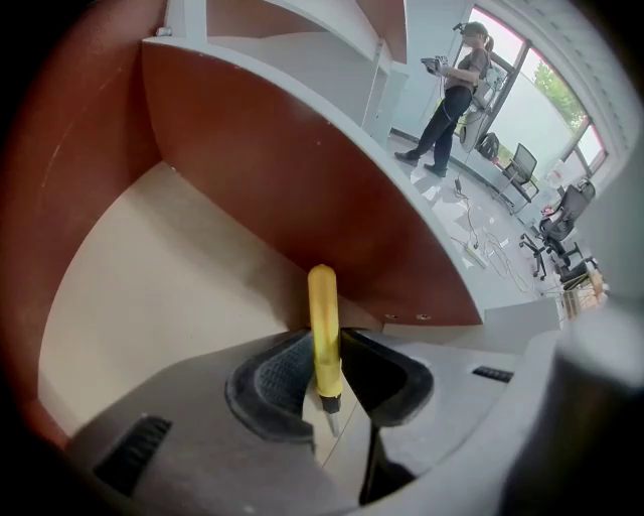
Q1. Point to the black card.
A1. I can't answer that: there isn't a black card in the photo.

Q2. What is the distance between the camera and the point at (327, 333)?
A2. 9.6 centimetres

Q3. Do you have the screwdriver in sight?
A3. yes

